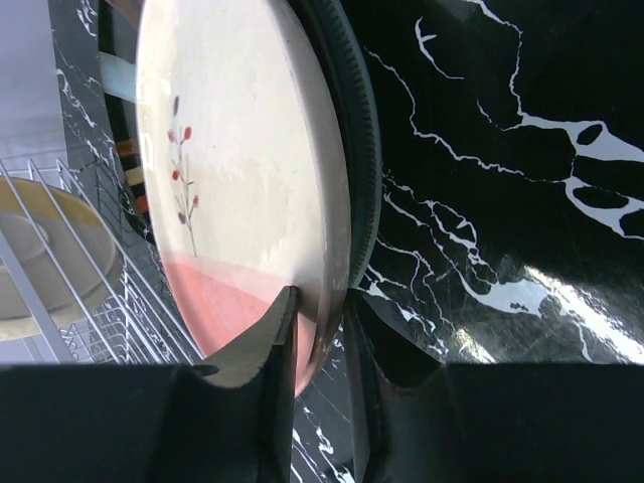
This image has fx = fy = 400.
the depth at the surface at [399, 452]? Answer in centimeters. That's 4.7 cm.
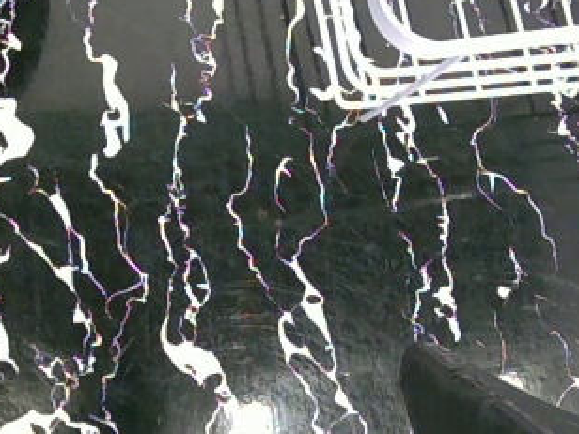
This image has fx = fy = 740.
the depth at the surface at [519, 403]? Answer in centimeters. That's 11.2 cm.
